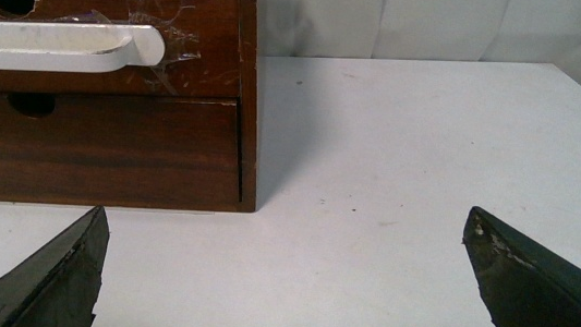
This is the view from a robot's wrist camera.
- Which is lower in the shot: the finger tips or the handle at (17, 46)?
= the finger tips
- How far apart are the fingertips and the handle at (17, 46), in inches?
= 10.9
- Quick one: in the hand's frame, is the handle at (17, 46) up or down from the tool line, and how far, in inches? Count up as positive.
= -1.5
